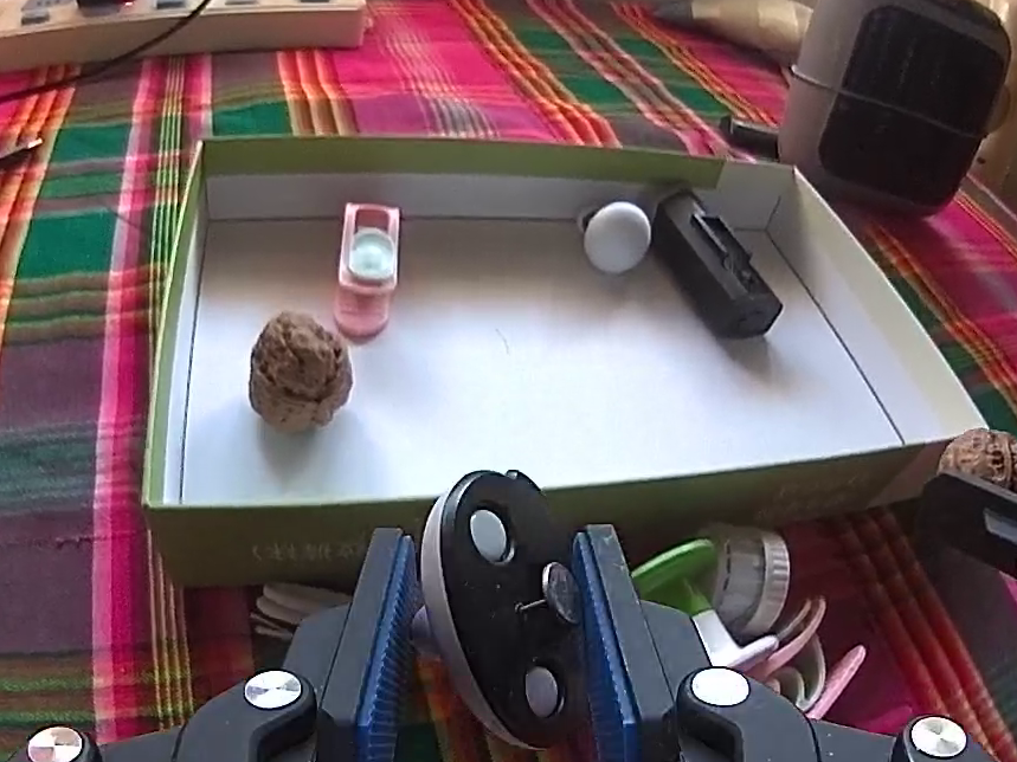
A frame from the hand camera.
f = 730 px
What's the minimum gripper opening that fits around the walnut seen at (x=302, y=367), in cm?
2.6 cm

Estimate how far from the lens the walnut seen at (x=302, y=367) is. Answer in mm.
174 mm

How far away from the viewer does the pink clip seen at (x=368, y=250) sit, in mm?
214 mm

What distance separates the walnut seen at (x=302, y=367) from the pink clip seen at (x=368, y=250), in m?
0.054 m

